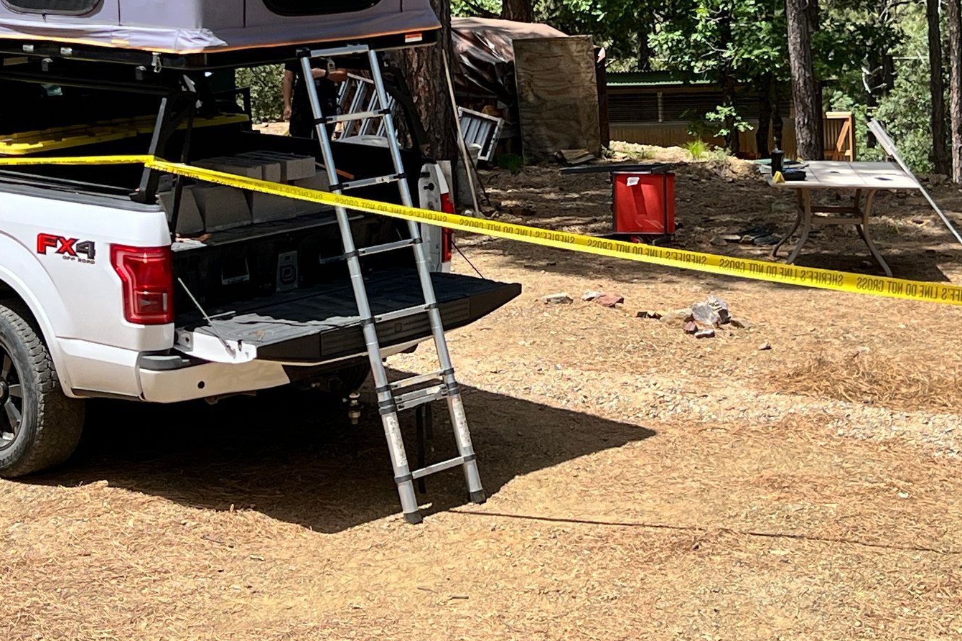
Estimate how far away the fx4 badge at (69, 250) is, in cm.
582.0
